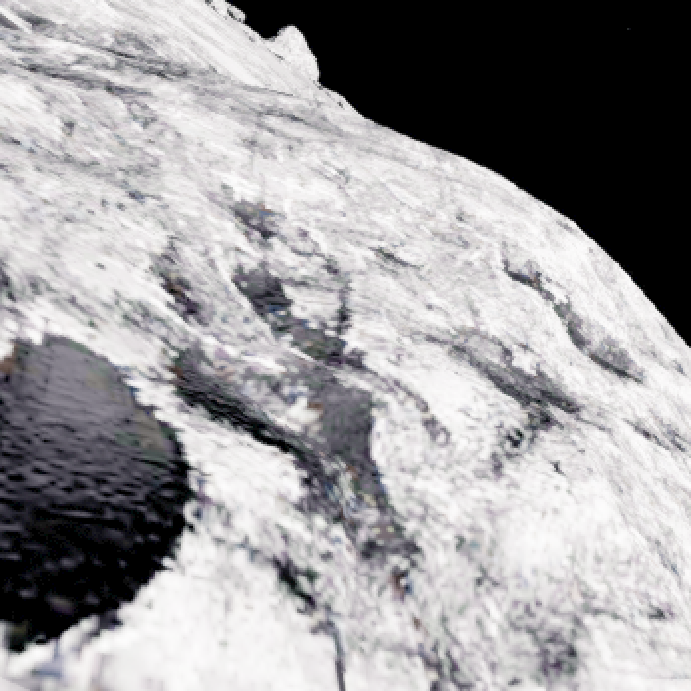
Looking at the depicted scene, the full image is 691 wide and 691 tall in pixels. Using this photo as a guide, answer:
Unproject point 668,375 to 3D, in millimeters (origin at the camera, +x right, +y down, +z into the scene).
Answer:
(2599, 233, 4895)

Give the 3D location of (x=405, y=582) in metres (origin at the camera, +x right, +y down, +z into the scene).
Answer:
(0.22, 0.84, 2.29)

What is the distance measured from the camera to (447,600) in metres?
2.33

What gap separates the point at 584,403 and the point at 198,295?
2.37 metres

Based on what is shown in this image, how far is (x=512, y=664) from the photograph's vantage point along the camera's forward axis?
90.8 inches

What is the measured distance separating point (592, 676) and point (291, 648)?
122 centimetres

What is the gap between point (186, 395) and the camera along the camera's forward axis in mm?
2341

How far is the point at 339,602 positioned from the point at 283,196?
249 centimetres

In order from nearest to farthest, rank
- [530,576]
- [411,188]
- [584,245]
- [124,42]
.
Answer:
[530,576], [411,188], [584,245], [124,42]

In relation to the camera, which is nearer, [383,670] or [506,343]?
[383,670]

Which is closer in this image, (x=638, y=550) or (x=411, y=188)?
(x=638, y=550)

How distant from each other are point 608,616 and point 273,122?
12.3ft

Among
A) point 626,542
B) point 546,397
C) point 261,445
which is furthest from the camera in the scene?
point 546,397

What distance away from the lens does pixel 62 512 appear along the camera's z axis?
1586 millimetres

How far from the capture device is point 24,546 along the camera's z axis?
4.75 ft

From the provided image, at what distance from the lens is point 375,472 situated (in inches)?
103

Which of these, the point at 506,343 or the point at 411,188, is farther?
the point at 411,188

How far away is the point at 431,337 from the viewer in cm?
344

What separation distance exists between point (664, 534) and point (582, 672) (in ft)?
3.59

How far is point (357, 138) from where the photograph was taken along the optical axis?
500 centimetres

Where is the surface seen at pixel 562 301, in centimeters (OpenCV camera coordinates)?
(159, -32, 449)

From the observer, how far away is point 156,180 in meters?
3.35

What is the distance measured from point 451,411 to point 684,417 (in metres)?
2.52
